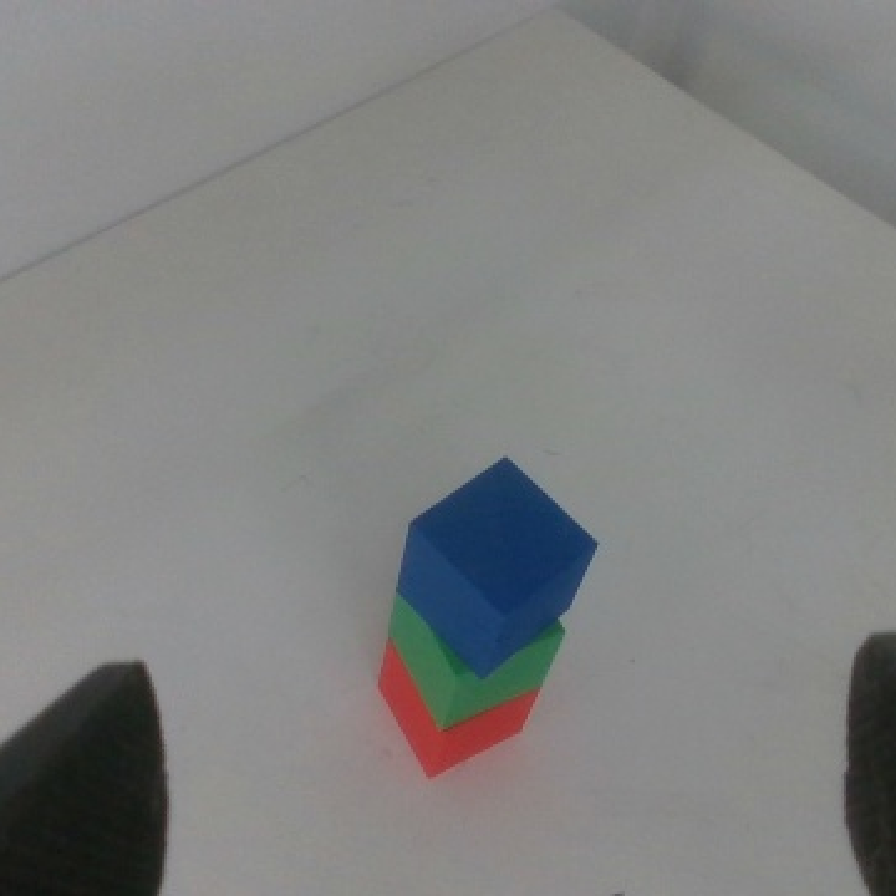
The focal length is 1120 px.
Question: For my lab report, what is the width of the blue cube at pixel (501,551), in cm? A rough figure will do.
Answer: Looks like 7 cm.

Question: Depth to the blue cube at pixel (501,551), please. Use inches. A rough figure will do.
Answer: 16 in or so.

